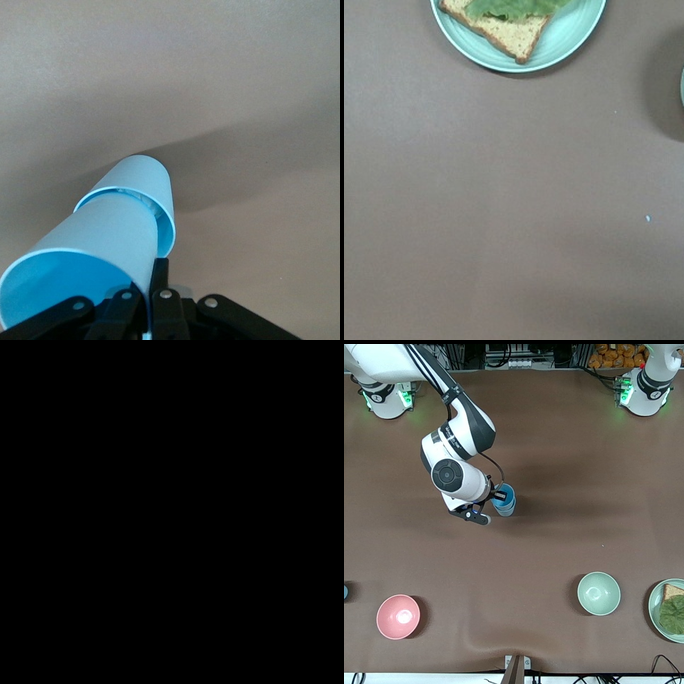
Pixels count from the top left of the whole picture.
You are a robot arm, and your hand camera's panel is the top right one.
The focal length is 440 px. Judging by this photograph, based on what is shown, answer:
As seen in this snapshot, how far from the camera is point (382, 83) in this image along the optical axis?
0.533 metres

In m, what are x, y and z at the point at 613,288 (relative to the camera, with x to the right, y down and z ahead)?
(0.122, 0.147, 0.540)

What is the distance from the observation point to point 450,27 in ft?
1.695

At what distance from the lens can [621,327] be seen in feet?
1.774

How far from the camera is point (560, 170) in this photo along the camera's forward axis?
0.536m

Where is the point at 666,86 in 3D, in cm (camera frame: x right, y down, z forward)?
(17.6, -9.5, 53.4)

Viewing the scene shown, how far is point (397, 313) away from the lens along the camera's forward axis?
21.29 inches

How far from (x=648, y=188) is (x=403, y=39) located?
34.2 centimetres

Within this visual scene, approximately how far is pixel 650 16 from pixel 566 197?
0.749 feet

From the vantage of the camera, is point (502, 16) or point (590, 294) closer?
point (502, 16)

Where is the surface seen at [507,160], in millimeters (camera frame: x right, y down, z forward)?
(-8, -11, 536)

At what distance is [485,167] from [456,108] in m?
0.078

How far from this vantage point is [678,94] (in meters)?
0.534

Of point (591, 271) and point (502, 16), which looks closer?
point (502, 16)

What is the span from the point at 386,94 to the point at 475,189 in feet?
0.515

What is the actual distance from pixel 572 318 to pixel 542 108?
261 millimetres

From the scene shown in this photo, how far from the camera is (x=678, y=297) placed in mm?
540

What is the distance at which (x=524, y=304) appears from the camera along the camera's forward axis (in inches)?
21.27

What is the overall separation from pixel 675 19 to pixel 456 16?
0.820 ft

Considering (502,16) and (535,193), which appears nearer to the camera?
(502,16)

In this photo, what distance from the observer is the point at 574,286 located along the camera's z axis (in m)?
0.540
